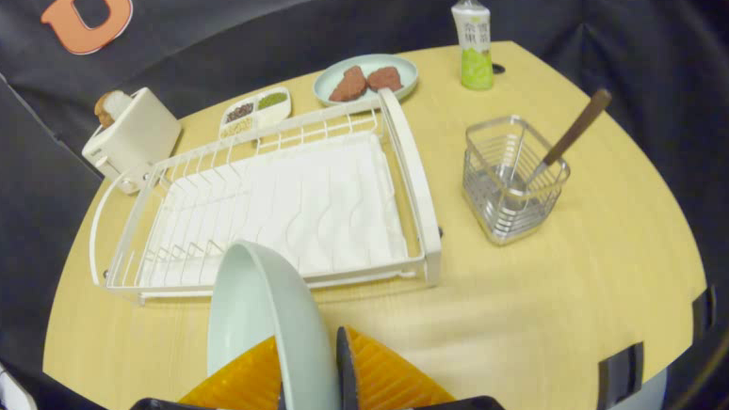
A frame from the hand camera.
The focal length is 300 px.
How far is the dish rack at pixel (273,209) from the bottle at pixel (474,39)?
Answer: 42.8 centimetres
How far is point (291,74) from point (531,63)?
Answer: 61.0 centimetres
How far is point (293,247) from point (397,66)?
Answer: 48.3 centimetres
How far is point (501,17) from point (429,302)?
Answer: 86.4 centimetres
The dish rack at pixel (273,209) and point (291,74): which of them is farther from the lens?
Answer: point (291,74)
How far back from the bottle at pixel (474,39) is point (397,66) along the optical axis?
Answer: 18.7 centimetres
